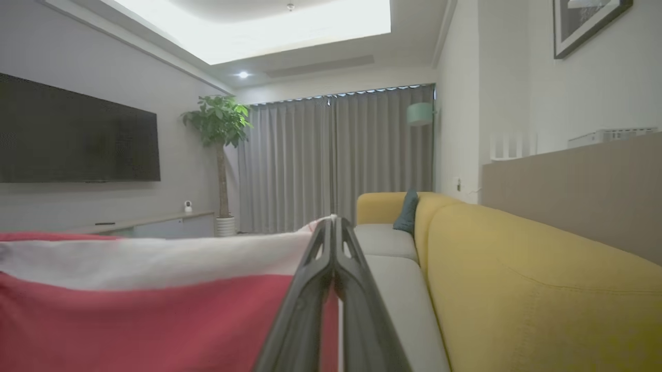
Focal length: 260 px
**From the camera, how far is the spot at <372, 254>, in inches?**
61.0 inches

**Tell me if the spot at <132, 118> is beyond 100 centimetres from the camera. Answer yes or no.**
yes

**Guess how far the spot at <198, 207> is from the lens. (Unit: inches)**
131.3 inches

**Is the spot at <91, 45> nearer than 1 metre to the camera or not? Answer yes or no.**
no

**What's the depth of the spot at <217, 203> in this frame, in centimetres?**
354.5 centimetres

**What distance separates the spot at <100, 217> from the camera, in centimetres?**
219.1 centimetres

